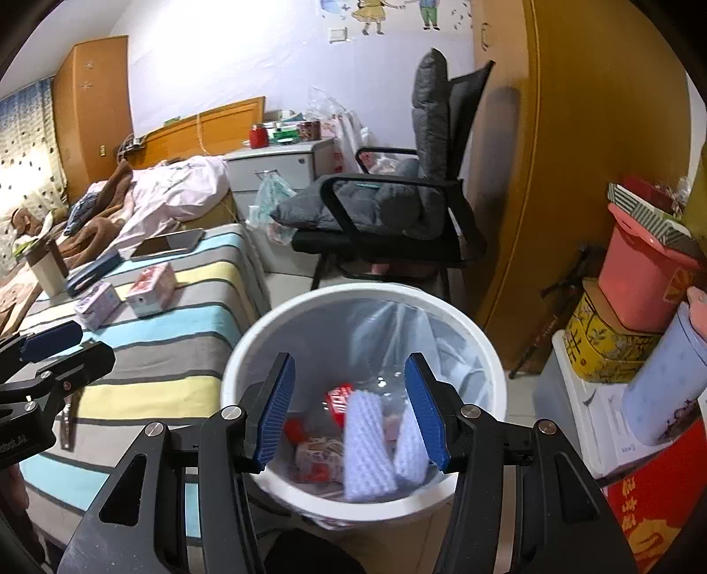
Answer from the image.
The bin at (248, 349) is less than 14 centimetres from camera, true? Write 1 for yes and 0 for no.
0
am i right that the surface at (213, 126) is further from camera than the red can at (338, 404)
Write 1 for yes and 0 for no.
1
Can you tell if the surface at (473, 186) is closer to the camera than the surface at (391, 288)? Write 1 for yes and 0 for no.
0
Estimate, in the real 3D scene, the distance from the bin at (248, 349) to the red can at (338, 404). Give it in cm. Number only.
11.1
